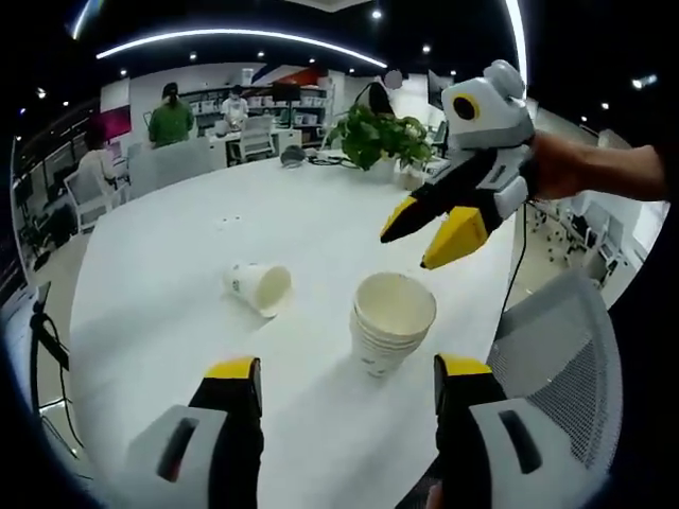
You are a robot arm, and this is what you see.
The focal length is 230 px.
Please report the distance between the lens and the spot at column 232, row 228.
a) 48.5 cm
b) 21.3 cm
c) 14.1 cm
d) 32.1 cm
a
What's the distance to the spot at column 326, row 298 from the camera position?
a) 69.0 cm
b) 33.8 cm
b
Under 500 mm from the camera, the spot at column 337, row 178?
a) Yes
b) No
b
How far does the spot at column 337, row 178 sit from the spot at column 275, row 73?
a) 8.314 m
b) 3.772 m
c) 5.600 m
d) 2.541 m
c
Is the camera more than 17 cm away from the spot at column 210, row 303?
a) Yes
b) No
a
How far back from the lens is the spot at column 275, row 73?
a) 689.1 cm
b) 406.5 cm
b
